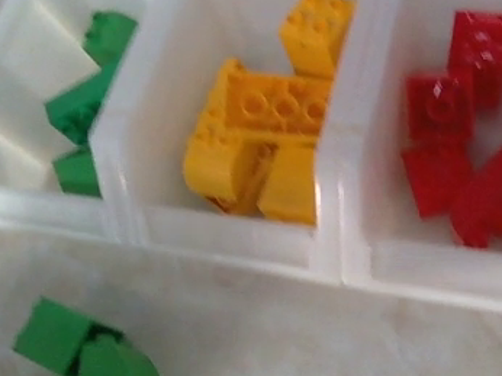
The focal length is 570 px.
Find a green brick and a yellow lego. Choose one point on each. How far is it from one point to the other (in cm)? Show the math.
Green brick: pixel (52, 338), depth ≈ 29.8 cm
Yellow lego: pixel (314, 31), depth ≈ 27.9 cm
Offset in the image plane ≈ 20.7 cm
Depth offset = 29.8 - 27.9 = 1.9 cm
Total distance = √(offset in the image plane² + depth offset²) = √(20.7² + 1.9²) = 20.8 cm
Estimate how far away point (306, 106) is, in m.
0.291
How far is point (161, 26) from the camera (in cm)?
30.5
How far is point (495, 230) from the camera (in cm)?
27.4
